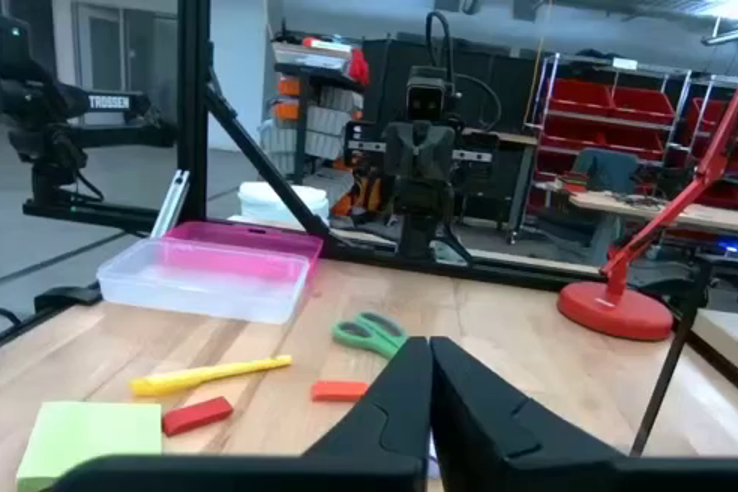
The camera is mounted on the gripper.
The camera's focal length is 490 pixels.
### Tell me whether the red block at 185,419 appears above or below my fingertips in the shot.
Below.

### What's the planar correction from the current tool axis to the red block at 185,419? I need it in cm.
left 15.1, down 16.8

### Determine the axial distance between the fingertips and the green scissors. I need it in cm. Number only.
36.7

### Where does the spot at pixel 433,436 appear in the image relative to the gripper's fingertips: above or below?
Below.

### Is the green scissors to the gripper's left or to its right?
left

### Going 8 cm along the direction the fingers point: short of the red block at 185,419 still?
Yes.

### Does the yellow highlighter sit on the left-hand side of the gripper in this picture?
Yes.

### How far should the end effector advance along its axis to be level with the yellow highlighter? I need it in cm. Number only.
23.6

